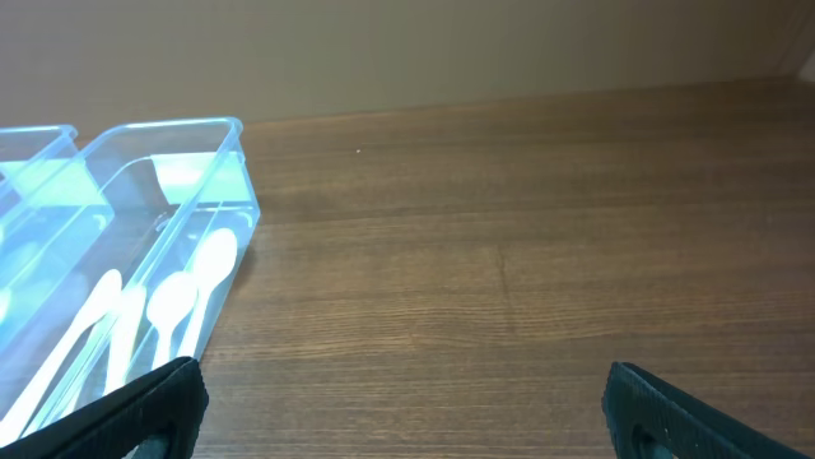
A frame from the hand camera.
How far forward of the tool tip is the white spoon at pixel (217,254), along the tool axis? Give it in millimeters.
approximately 244 millimeters

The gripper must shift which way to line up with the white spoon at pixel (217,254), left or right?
left

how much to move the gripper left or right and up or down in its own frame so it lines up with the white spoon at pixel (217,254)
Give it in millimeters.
left: 164 millimeters, down: 98 millimeters

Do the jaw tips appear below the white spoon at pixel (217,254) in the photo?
yes

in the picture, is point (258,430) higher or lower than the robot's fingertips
lower

